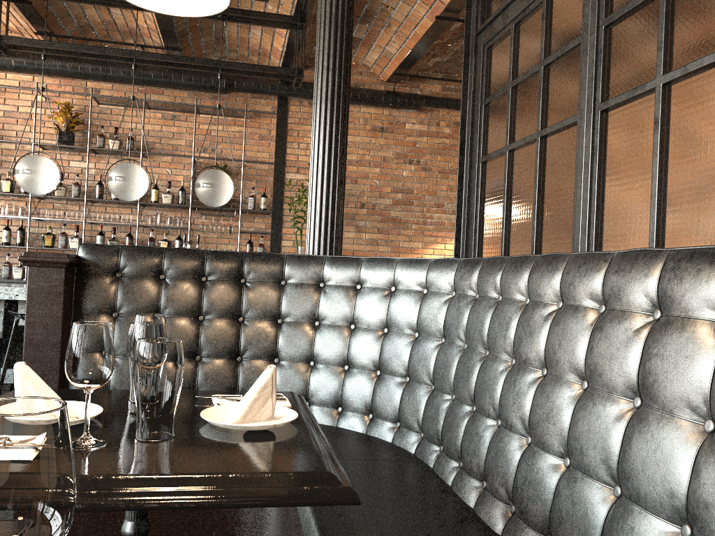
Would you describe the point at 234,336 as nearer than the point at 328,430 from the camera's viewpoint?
No

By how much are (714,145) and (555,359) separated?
77 centimetres

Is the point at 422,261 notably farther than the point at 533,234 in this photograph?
No

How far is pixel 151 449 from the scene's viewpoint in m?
1.23

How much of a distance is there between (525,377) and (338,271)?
4.12 feet

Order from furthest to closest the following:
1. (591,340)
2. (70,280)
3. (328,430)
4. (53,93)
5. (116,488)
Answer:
1. (53,93)
2. (70,280)
3. (328,430)
4. (591,340)
5. (116,488)

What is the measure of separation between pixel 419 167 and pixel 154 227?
3266 millimetres

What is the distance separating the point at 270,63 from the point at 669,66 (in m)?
6.02

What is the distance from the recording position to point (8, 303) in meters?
5.08

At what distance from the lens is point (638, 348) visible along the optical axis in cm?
121

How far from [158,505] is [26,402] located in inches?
22.4

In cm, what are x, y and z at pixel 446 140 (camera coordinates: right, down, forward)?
(110, -157, 765)

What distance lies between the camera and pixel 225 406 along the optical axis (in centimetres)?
157

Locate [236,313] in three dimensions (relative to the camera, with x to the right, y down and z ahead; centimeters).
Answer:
(-54, 20, 274)

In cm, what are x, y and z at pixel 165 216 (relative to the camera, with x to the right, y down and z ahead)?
(-224, -61, 721)

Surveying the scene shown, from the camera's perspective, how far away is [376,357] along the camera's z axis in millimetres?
2516

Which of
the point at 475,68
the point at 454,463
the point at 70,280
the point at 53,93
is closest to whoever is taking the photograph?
the point at 454,463

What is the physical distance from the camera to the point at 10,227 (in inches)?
277

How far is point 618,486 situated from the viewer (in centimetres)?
119

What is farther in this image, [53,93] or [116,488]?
[53,93]

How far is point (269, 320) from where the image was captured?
2742mm

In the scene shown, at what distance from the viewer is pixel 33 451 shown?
483 mm

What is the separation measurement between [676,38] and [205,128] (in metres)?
6.35
